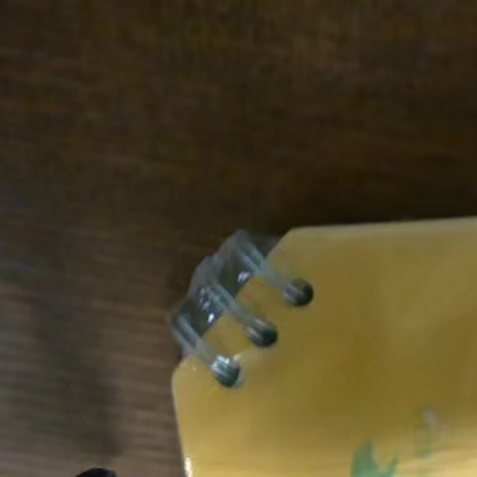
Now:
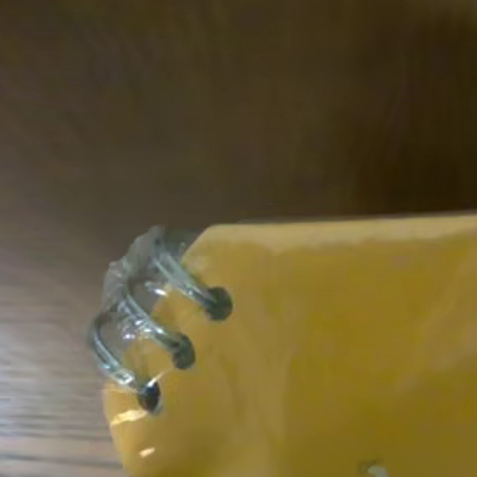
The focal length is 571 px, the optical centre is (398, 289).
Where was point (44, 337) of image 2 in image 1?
[11, 350]
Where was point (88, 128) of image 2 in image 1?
[166, 121]
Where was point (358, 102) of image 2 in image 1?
[467, 163]
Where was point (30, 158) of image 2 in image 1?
[81, 137]
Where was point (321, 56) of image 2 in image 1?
[444, 111]
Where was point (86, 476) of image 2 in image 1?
out of view
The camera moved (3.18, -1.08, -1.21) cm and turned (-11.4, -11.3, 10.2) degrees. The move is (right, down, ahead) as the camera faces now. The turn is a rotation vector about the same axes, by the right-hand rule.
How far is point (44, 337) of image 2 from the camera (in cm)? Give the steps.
Match in image 1: (11, 350)
Lens distortion: small
Without the rotation = (11, 350) rotated by (11.4, 11.3, -10.2) degrees = (166, 287)
Shift in x = 166 - 44 = 122 px
Pixels from centre = 166 - 398 = -232 px
Depth = (focal length * move right - pixels from centre * move ahead) / shift = (571 * 3.18 - (-232) * (-1.21)) / 122 = (1815.78 - 280.72) / 122 = 1535.06 / 122 = 12.6 cm
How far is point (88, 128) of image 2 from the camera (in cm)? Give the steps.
Match in image 1: (166, 121)
Lens distortion: small
Without the rotation = (166, 121) rotated by (11.4, 11.3, -10.2) degrees = (241, 40)
Shift in x = 241 - 88 = 153 px
Pixels from centre = 241 - 398 = -157 px
Depth = (focal length * move right - pixels from centre * move ahead) / shift = (571 * 3.18 - (-157) * (-1.21)) / 153 = (1815.78 - 189.97) / 153 = 1625.81 / 153 = 10.6 cm
